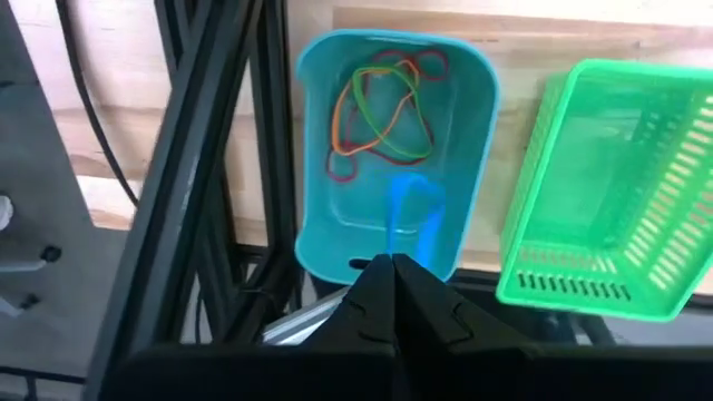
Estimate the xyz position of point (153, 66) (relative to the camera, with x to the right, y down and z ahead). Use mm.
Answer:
(-145, -97, 252)

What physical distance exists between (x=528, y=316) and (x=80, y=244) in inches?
50.26

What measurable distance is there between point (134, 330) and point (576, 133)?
10.50 inches

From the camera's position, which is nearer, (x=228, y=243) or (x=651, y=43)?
(x=651, y=43)

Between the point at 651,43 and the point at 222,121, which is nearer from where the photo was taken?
the point at 222,121

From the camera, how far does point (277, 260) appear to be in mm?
282

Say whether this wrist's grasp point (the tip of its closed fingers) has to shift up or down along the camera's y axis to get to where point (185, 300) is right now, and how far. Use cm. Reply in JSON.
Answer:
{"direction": "down", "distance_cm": 1.9}

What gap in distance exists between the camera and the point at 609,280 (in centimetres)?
25.4

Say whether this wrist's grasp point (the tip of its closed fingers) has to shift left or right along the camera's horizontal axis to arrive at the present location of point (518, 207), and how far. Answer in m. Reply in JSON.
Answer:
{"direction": "right", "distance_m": 0.091}

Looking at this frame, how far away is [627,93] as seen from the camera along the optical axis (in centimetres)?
22.3

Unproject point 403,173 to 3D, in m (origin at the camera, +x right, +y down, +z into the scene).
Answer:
(0.032, -0.022, 0.264)

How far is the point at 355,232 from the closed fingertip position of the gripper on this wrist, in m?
0.17

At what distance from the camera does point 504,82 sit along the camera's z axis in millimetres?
229

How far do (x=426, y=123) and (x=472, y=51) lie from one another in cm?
7.9

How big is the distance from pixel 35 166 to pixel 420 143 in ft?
3.90

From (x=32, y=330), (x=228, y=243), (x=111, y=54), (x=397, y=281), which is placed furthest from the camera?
(x=32, y=330)

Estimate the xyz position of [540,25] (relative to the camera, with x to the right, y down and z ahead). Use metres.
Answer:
(0.107, -0.105, 0.211)

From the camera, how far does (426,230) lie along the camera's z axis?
27.5 cm

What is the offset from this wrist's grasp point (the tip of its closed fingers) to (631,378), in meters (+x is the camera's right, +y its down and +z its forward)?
(0.018, -0.001, -0.073)

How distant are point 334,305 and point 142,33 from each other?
0.23m

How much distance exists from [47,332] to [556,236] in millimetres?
1787

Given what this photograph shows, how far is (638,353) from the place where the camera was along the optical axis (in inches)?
1.37

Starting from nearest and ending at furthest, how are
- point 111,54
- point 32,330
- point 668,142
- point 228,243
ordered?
point 668,142
point 111,54
point 228,243
point 32,330

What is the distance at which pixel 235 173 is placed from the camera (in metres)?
0.28

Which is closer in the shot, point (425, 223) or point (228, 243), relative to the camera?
point (425, 223)

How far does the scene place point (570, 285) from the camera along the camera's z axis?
0.819 ft

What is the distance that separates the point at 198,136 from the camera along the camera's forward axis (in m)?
0.14
